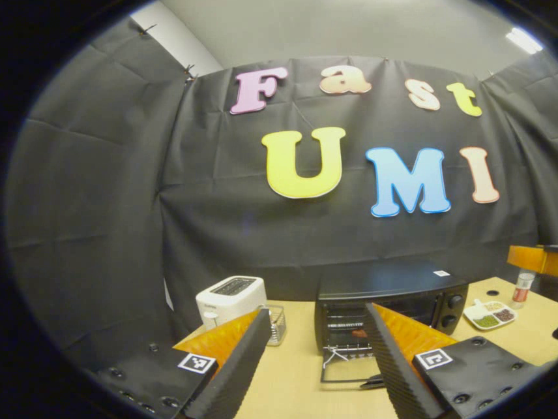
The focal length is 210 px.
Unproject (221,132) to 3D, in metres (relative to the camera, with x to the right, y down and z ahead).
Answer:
(-0.289, -0.420, 0.934)

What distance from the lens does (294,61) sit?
36.94 inches

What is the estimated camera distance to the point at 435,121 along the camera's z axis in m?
0.728

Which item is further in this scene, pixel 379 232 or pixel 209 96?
pixel 209 96

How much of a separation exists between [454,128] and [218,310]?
1.304 meters

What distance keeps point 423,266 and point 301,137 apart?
73.9cm

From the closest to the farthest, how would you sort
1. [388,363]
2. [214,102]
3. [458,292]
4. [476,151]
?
[388,363]
[458,292]
[476,151]
[214,102]

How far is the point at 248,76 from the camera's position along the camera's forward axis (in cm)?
96.8

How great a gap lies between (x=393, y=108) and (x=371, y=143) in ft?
0.898

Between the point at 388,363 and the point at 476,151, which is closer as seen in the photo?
the point at 388,363

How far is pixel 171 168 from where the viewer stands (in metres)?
0.920

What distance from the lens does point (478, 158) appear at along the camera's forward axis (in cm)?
65.3

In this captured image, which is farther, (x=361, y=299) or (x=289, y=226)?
(x=289, y=226)

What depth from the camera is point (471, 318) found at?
327 millimetres

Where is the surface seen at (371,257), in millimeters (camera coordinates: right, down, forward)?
(364, 217, 747)

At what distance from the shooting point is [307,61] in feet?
3.020

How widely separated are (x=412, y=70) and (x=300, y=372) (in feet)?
5.285

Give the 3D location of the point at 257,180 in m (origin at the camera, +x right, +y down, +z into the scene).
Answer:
(-0.093, -0.136, 0.858)

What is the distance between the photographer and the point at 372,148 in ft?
2.592

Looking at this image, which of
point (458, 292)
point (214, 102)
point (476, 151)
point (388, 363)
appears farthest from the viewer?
point (214, 102)

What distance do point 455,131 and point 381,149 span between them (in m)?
0.481

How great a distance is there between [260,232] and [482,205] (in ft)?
3.396

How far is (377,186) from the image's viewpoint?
0.764m
